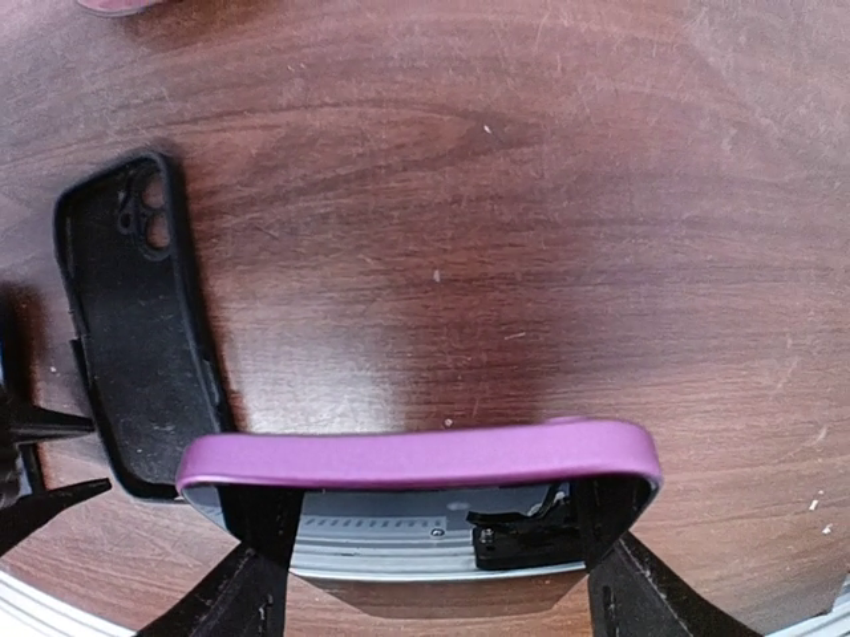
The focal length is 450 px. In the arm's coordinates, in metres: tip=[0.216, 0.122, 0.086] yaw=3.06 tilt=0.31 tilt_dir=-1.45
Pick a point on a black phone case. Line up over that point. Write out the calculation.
Black phone case: at (142, 345)
Going straight down, the gripper lands at: (438, 556)
Offset right in the image ≈ -0.132 m
Offset up in the image ≈ 0.036 m
Image right, in the arm's axes = (cos(yaw), sin(yaw)) = (cos(3.06), sin(3.06)) = (-0.997, 0.082)
Image up, in the arm's axes = (-sin(yaw), cos(yaw)) = (-0.082, -0.997)
Move = offset right × image right + offset up × image up = -0.132 × (-0.997, 0.082) + 0.036 × (-0.082, -0.997) = (0.129, -0.047) m
New position = tip + move = (0.216, 0.122) + (0.129, -0.047) = (0.345, 0.075) m
Length of the move = √(0.129² + (-0.047)²) = 0.137 m
Lined up before the move (within 0.02 m)? 0.137 ≥ 0.02, so no
